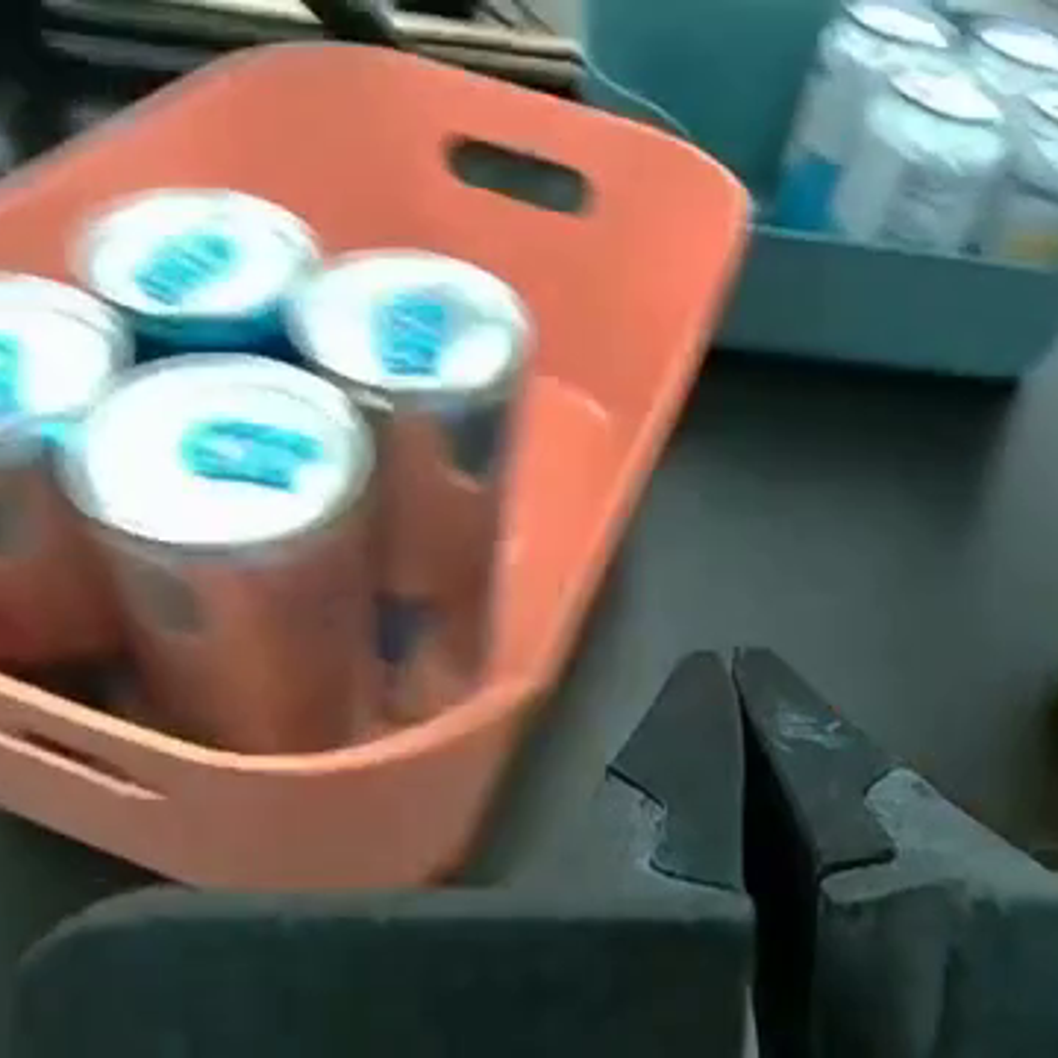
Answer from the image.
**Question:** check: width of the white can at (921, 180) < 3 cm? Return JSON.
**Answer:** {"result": false}

